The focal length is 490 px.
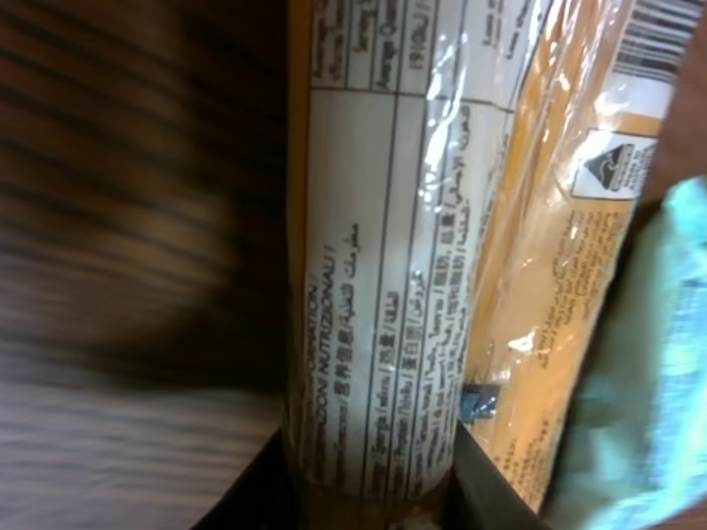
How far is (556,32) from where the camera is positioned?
3.42 inches

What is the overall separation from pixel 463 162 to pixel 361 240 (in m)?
0.015

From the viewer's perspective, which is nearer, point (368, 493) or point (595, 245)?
point (368, 493)

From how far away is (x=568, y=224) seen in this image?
0.100 m

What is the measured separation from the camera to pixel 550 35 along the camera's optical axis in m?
0.087

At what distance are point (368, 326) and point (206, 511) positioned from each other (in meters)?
0.080

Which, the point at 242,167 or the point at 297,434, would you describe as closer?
the point at 297,434

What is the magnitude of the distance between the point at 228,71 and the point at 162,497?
8.8 centimetres

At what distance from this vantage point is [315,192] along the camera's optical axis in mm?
57

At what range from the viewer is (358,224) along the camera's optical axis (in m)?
0.055

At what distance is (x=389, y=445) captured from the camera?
0.063 m

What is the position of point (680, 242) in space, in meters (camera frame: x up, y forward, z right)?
(0.006, 0.116, 0.080)

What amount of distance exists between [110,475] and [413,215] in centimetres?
8.5

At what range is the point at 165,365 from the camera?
0.313ft

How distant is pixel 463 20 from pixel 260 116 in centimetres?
4.7

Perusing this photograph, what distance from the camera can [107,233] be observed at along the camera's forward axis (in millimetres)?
83

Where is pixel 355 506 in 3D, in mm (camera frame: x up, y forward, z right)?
(-33, 66, 0)

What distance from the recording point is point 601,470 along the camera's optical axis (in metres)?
0.137

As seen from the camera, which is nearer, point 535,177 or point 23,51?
point 23,51

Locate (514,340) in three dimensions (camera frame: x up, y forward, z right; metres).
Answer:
(-0.016, 0.103, 0.034)

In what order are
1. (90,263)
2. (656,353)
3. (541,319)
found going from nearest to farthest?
(90,263) < (541,319) < (656,353)

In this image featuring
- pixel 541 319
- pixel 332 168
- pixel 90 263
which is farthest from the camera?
pixel 541 319

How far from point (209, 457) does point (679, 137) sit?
0.490 ft
